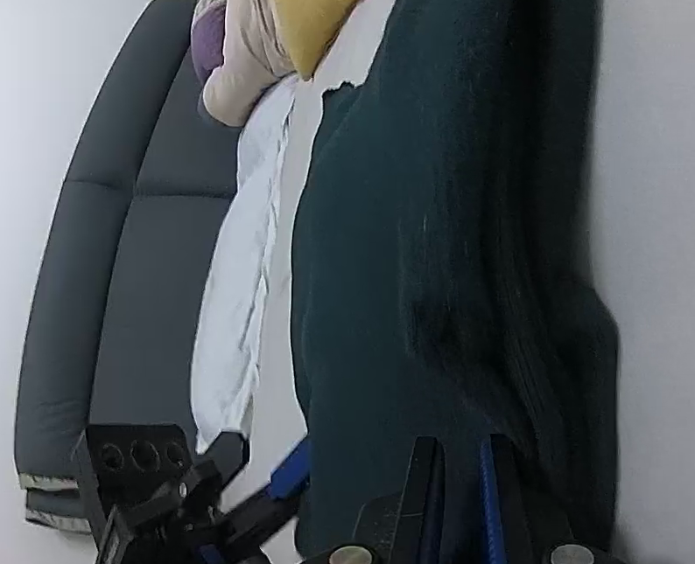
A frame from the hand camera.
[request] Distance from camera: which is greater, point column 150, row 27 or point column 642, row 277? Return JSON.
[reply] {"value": "point column 150, row 27"}
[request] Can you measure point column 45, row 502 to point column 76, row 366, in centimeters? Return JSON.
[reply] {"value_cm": 42}
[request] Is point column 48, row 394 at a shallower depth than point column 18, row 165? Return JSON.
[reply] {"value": true}
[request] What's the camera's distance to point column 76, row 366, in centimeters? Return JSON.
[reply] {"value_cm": 152}
